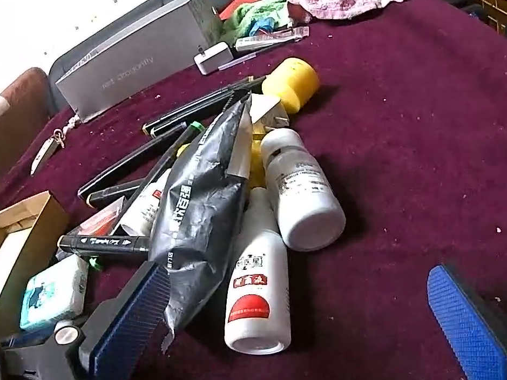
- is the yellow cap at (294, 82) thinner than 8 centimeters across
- Yes.
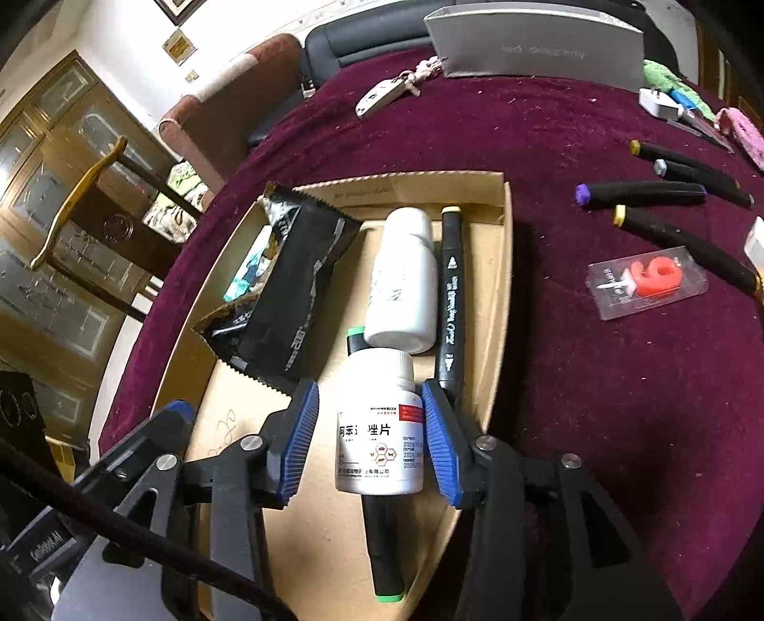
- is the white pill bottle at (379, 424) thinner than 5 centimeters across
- Yes.
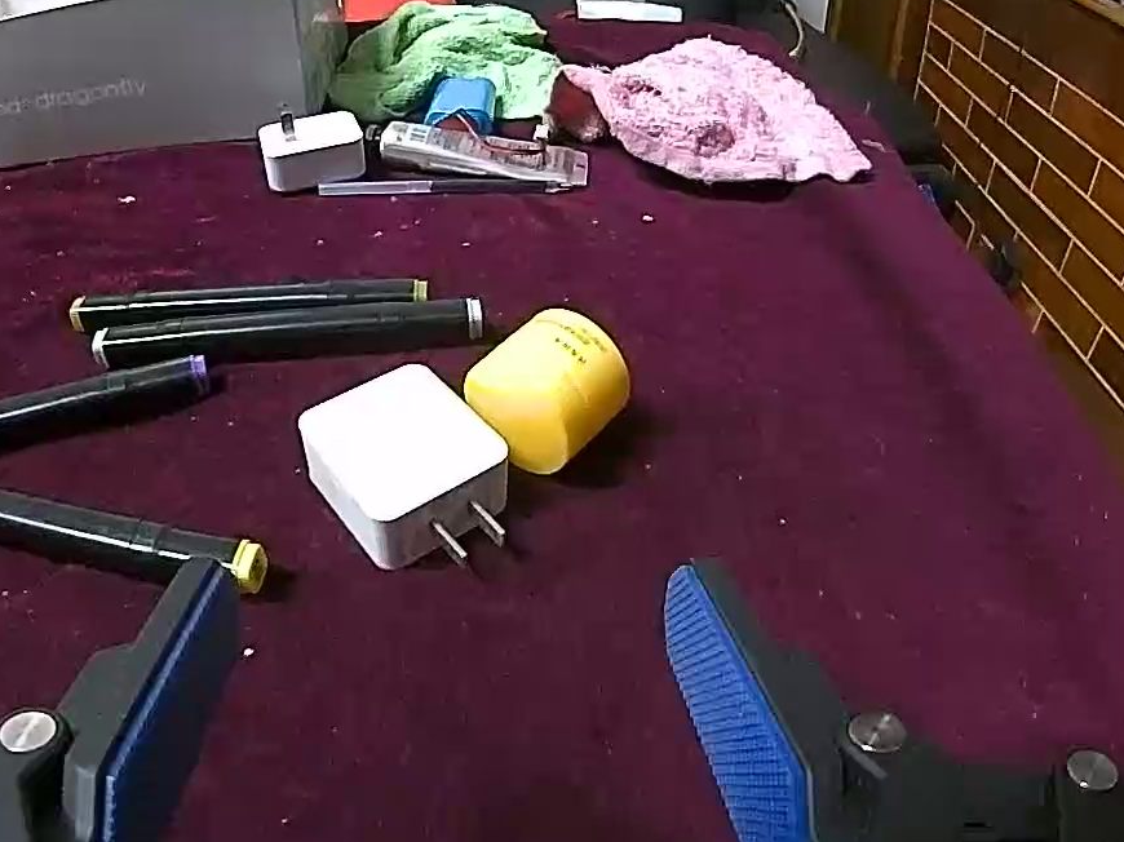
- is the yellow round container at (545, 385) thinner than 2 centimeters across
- No.
